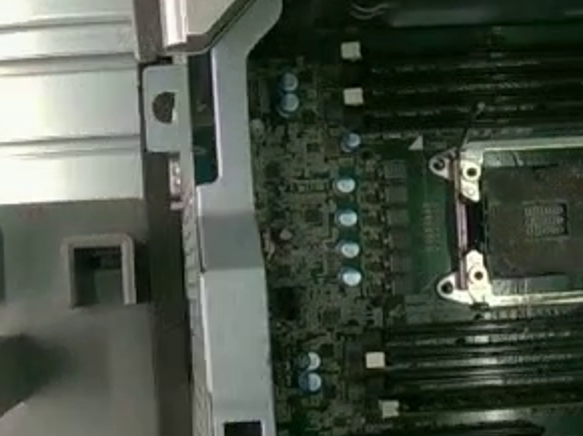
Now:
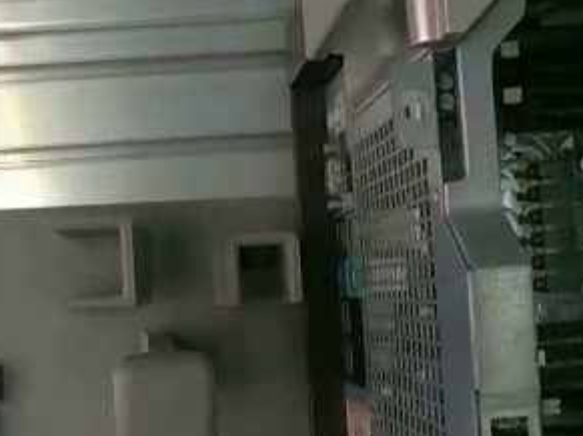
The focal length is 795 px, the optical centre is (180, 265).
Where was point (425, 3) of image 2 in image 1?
[173, 5]
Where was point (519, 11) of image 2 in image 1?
[275, 13]
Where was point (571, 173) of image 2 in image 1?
[421, 174]
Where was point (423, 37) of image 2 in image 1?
[172, 39]
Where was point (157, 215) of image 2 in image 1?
[4, 216]
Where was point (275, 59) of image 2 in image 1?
[130, 61]
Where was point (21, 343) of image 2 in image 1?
out of view
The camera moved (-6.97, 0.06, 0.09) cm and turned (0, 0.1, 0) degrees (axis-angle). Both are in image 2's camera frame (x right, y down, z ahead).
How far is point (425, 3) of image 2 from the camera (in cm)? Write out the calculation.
In image 1: (173, 5)
Lens distortion: small
Corrected for the turn = (173, 5) rotated by (0, -0.1, 0) degrees = (172, 5)
Disparity in x = 172 - 425 = -253 px
Pixels from centre = 172 - 180 = -8 px
Depth = (focal length * move right - pixels from centre * move ahead) / disparity = (795 * (-6.97) - (-8) * 0.09) / (-253) = (-5541.15 - (-0.72)) / (-253) = -5540.43 / (-253) = 21.9 cm
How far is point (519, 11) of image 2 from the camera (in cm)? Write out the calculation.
In image 1: (275, 13)
Lens distortion: small
Corrected for the turn = (275, 13) rotated by (0, -0.1, 0) degrees = (274, 13)
Disparity in x = 274 - 519 = -245 px
Pixels from centre = 274 - 180 = 94 px
Depth = (focal length * move right - pixels from centre * move ahead) / disparity = (795 * (-6.97) - 94 * 0.09) / (-245) = (-5541.15 - 8.46) / (-245) = -5549.61 / (-245) = 22.7 cm
